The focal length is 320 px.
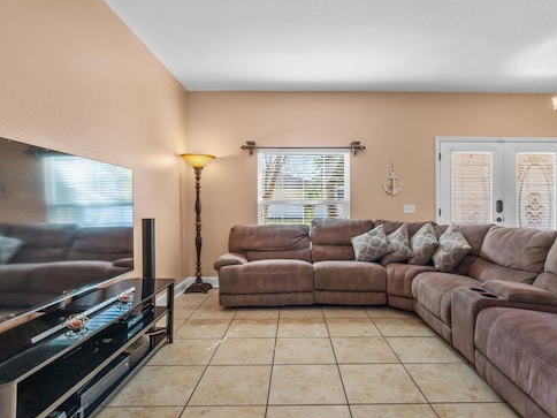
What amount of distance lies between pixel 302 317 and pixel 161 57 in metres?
3.16

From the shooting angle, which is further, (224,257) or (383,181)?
(383,181)

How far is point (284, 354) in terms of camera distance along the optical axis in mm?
2505

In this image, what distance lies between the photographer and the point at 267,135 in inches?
181

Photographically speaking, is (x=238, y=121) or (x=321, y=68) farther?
(x=238, y=121)

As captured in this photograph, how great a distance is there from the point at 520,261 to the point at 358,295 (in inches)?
61.1

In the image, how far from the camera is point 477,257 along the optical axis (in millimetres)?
3250

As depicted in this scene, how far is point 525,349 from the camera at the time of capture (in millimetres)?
1640

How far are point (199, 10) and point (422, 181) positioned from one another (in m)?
3.53

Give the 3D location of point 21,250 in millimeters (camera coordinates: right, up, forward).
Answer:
(-1201, -193, 1579)

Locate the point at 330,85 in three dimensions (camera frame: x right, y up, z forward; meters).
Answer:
(0.71, 1.66, 4.31)

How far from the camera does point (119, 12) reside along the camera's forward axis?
8.98ft

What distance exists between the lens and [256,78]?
411 centimetres

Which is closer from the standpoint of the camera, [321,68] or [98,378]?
[98,378]

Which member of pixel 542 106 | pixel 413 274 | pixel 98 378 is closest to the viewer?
pixel 98 378

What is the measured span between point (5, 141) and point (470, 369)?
304 cm

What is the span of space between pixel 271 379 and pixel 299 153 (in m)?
3.12

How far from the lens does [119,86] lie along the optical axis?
2832 millimetres

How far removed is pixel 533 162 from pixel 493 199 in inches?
31.1

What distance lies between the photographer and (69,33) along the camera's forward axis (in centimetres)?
221

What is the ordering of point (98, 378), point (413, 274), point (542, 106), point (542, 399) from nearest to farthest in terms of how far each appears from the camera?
point (542, 399), point (98, 378), point (413, 274), point (542, 106)

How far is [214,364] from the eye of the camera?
238 centimetres

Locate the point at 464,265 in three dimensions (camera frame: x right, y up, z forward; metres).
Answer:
(1.94, -0.59, 3.29)
